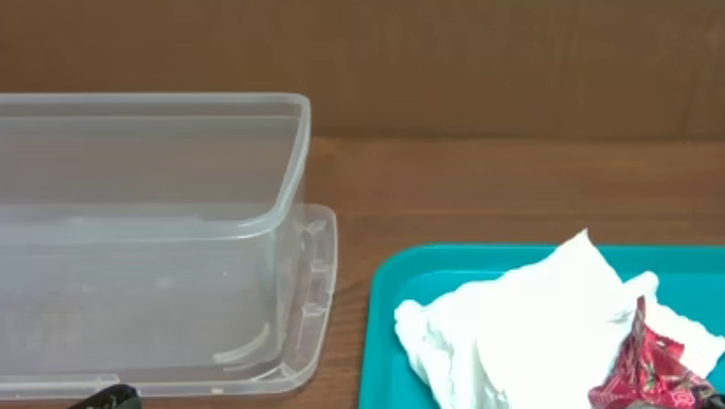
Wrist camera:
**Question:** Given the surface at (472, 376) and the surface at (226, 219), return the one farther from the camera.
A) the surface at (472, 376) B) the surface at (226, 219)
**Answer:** B

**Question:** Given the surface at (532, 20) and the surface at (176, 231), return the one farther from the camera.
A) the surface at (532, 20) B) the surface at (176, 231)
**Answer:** A

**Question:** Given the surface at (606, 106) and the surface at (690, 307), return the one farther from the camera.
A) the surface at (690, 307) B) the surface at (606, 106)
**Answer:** B

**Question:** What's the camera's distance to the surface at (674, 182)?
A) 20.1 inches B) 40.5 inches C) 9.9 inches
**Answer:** A

